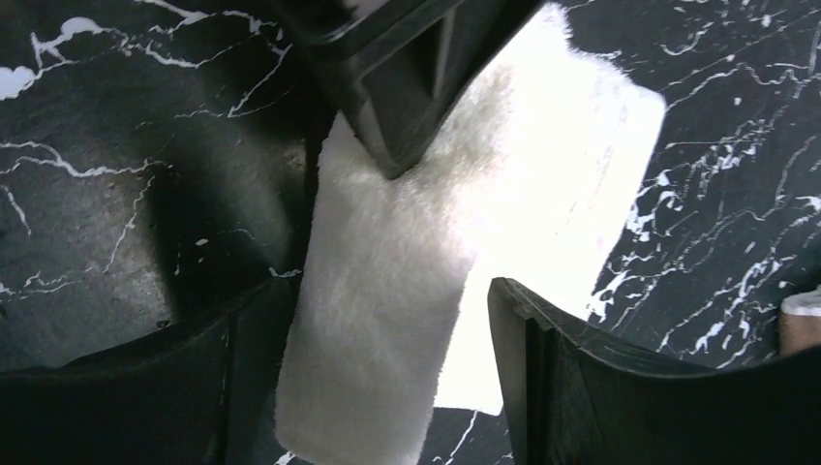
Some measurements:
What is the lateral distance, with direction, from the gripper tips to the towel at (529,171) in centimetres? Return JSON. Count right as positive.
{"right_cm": 5.7}
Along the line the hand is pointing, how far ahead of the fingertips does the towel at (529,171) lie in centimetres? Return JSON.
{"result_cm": 4.7}
